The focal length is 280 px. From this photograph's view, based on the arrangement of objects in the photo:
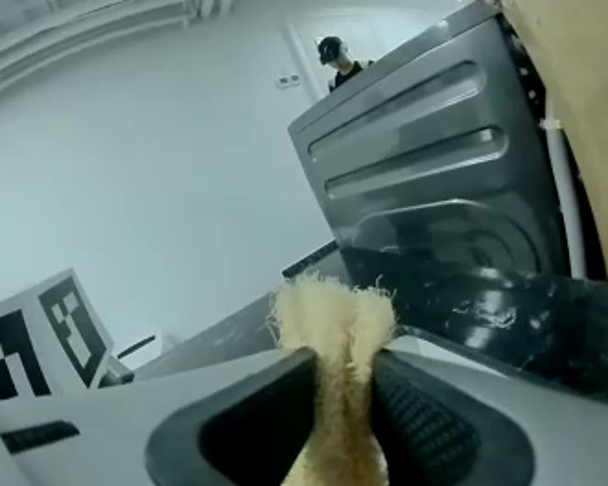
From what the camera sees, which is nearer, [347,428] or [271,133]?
[347,428]

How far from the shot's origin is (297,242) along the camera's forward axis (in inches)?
83.98

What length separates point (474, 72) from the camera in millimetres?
282

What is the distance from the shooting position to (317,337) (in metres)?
0.110

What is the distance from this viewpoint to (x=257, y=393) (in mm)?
77

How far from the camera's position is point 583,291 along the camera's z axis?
16.5cm

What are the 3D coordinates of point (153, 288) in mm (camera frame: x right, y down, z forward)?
(-1046, 322, 1866)

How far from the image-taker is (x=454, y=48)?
282 millimetres

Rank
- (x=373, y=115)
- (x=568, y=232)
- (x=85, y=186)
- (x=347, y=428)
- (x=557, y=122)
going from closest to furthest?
1. (x=347, y=428)
2. (x=557, y=122)
3. (x=568, y=232)
4. (x=373, y=115)
5. (x=85, y=186)

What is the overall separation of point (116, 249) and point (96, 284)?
286 mm

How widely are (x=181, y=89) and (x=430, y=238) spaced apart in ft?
6.878

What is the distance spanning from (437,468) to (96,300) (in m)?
2.274

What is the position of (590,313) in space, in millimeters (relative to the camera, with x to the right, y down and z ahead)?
(213, 60, 145)

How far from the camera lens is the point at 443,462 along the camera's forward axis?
0.064 meters

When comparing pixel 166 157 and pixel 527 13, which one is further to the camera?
pixel 166 157

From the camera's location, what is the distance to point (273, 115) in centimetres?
203.7

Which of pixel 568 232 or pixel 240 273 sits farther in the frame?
pixel 240 273

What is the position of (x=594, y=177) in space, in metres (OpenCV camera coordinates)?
(0.227, -0.048, 0.147)

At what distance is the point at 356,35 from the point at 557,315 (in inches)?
112.56

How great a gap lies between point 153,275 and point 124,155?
33.50 inches

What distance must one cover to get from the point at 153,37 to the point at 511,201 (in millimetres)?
2523

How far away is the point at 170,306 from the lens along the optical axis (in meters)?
1.905

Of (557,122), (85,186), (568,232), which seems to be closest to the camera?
(557,122)
